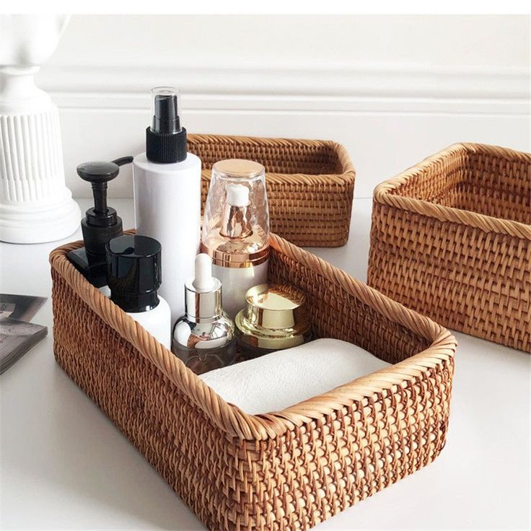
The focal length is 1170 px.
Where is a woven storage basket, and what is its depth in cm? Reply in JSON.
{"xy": [292, 182], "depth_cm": 111.5}
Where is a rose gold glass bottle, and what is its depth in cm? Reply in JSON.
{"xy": [237, 229], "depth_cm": 94.3}
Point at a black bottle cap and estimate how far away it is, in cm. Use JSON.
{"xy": [100, 212], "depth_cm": 89.3}
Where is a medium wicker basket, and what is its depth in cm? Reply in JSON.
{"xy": [270, 444], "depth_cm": 72.1}
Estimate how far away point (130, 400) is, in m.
0.826
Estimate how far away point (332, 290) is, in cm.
89.4
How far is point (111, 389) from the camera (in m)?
0.850
